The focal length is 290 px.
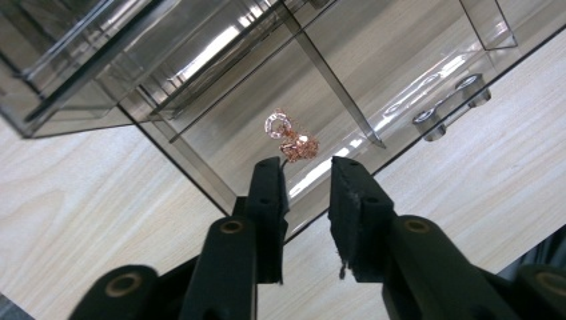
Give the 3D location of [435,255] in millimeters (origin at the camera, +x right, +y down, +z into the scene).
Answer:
(32, 20, 60)

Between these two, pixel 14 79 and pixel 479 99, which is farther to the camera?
pixel 479 99

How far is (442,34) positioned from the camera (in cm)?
16.8

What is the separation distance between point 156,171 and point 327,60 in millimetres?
120

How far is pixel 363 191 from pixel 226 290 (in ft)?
0.150

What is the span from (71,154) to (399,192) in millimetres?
202

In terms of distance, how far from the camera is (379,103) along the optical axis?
174mm

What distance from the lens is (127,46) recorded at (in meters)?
0.068

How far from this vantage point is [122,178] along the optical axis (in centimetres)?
17.3

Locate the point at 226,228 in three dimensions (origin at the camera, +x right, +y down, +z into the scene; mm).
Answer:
(-14, 17, 71)

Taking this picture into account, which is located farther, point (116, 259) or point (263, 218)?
point (116, 259)

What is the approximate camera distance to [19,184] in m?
0.171

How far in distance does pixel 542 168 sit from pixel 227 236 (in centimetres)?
21.9

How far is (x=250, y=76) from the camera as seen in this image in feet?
0.545

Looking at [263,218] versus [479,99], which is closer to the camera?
[263,218]

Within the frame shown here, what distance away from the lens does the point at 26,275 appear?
0.597ft

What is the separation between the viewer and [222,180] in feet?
0.578

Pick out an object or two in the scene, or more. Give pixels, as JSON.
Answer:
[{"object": "copper-coloured trinket", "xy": [291, 140]}]
